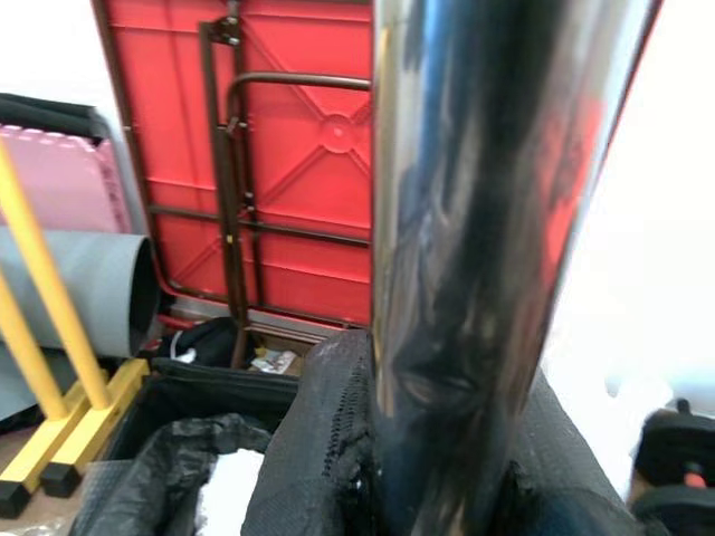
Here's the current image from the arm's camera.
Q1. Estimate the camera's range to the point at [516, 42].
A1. Close to 5.1 centimeters.

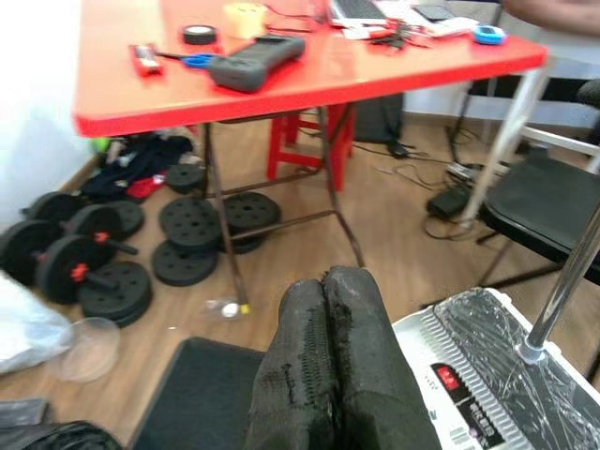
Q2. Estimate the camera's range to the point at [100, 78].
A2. Close to 64.2 centimeters.

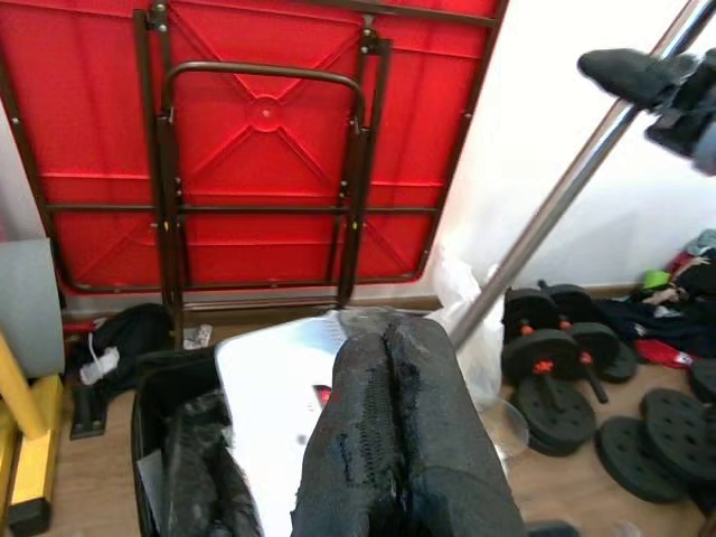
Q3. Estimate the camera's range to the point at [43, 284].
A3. Close to 83.1 centimeters.

